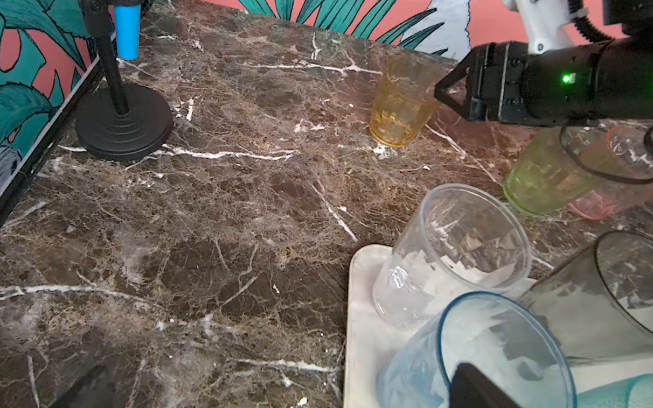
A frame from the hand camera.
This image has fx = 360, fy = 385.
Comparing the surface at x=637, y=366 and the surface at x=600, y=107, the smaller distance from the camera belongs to the surface at x=600, y=107.
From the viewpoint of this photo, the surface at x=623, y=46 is 0.282 meters away.
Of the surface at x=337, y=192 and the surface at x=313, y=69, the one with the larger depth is the surface at x=313, y=69.
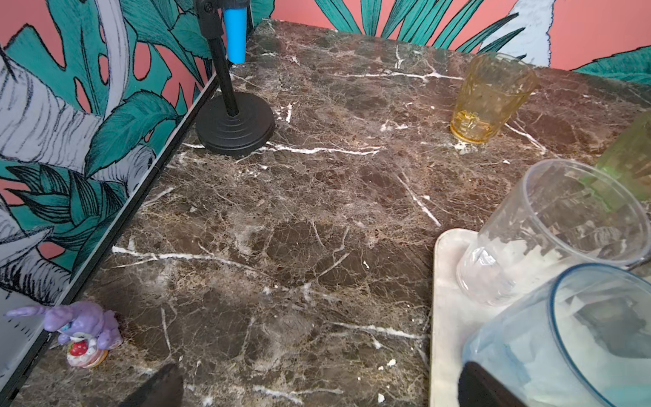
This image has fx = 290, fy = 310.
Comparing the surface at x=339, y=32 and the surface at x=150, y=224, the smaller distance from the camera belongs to the surface at x=150, y=224.
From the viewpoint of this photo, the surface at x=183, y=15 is 0.453 meters away.
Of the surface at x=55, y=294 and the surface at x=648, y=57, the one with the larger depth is the surface at x=648, y=57.
